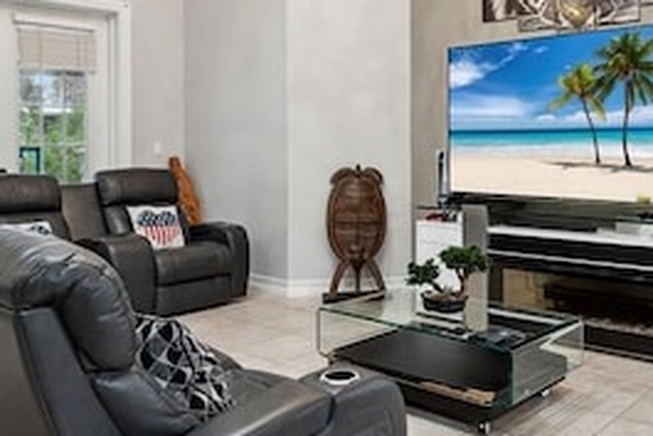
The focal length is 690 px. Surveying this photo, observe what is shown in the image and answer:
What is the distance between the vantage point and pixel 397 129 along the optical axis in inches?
212

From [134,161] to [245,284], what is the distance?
61.9 inches

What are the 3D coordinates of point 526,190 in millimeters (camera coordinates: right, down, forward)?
(1250, -172, 4178)

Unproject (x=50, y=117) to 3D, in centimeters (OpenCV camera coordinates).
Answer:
(-209, -83, 592)

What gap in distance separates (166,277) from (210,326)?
483mm

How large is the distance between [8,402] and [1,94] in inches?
181

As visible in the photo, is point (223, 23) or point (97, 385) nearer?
point (97, 385)

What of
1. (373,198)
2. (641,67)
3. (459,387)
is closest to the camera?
(459,387)

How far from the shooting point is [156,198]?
5.63 m

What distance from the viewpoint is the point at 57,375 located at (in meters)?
1.45

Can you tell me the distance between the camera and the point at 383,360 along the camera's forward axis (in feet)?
10.7

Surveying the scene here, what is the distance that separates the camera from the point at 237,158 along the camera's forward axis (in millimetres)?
5773

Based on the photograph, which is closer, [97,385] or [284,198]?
[97,385]

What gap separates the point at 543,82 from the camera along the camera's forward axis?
401cm

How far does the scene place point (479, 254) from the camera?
323 centimetres

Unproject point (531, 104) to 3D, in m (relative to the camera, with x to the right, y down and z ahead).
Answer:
(1.26, -0.70, 4.08)

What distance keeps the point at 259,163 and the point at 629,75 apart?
2949 millimetres

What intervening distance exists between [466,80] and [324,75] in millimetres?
1248

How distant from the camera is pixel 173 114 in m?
6.31

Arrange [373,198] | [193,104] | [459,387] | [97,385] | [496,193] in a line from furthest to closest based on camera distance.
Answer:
[193,104] → [373,198] → [496,193] → [459,387] → [97,385]

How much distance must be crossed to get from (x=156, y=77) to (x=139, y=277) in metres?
2.10

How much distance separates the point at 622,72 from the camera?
3600mm

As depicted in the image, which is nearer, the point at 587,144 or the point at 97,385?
the point at 97,385
